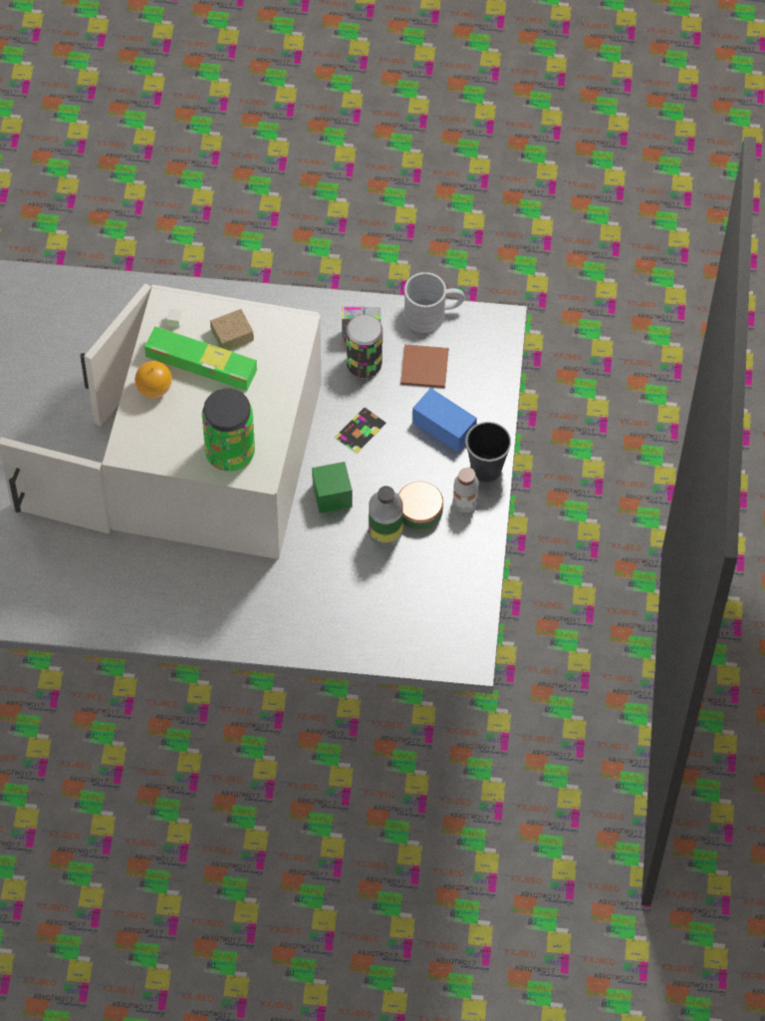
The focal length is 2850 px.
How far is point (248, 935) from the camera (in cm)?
568.5
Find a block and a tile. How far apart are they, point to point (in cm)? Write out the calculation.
Block: pixel (443, 419), depth ≈ 515.4 cm
Tile: pixel (424, 366), depth ≈ 525.8 cm
Gap across the image ≈ 10.6 cm
Depth gap = 525.8 - 515.4 = 10.4 cm
Distance = √(gap across the image² + depth gap²) = √(10.6² + 10.4²) = 14.8 cm
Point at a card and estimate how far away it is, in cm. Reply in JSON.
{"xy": [360, 430], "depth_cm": 519.9}
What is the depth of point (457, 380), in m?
5.254
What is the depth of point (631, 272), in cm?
647.2
